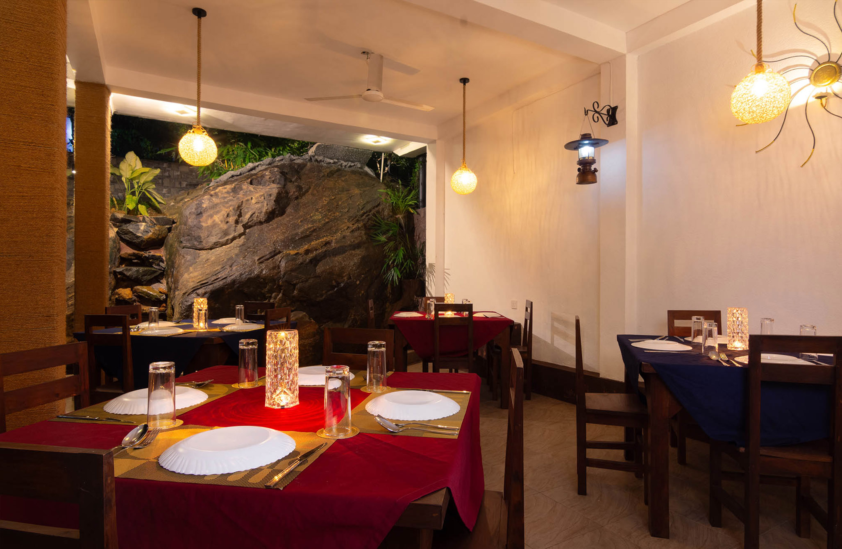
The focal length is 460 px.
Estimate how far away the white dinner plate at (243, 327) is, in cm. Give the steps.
Edges: (222, 328), (264, 327)
True size across the view ≈ 31.8 cm
Size in pixels = √((264 − 222)² + (328 − 327)²) = 42 px
Depth = focal length × true size ÷ size in pixels = 460 × 31.8 ÷ 42 = 348.3 cm
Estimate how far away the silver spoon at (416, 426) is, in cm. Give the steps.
Edges: (375, 421), (458, 433)
True size across the view ≈ 23.4 cm
Size in pixels = √((458 − 375)² + (433 − 421)²) = 84 px
Depth = focal length × true size ÷ size in pixels = 460 × 23.4 ÷ 84 = 128.1 cm
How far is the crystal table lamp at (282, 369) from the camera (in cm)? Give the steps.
Edges: (282, 330), (281, 408)
True size across the view ≈ 25.8 cm
Size in pixels = √((282 − 281)² + (408 − 330)²) = 78 px
Depth = focal length × true size ÷ size in pixels = 460 × 25.8 ÷ 78 = 152.2 cm
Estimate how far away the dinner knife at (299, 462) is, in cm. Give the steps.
Edges: (266, 488), (324, 442)
True size across the view ≈ 16.6 cm
Size in pixels = √((324 − 266)² + (488 − 442)²) = 74 px
Depth = focal length × true size ÷ size in pixels = 460 × 16.6 ÷ 74 = 103.2 cm
